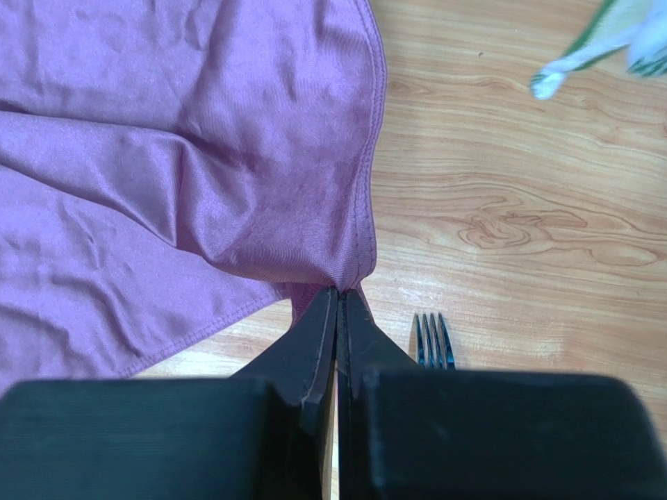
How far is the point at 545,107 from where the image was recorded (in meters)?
0.278

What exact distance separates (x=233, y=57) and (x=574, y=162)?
221 millimetres

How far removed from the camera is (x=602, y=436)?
31mm

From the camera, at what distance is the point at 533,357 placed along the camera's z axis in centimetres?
29.0

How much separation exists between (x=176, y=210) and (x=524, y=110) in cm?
22.5

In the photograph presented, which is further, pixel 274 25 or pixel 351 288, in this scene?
pixel 274 25

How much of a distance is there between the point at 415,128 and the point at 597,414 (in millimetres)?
263

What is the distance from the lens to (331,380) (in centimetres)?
8.9

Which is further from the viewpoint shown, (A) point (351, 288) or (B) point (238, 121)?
(B) point (238, 121)

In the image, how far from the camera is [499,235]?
28.4 cm

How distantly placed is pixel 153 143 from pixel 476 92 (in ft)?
0.658

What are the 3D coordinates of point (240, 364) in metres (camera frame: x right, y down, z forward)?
(-0.059, 0.074, 0.288)

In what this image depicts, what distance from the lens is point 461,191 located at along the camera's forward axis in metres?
0.281

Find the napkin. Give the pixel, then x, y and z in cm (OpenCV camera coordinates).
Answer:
(106, 187), at (-13.7, -3.8, 27.1)

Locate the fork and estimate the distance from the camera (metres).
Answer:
(433,339), 0.284 metres

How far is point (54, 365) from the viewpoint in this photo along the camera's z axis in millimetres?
285

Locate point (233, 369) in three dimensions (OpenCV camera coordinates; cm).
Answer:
(-6.4, 7.7, 28.8)

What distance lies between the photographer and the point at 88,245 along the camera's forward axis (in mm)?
282
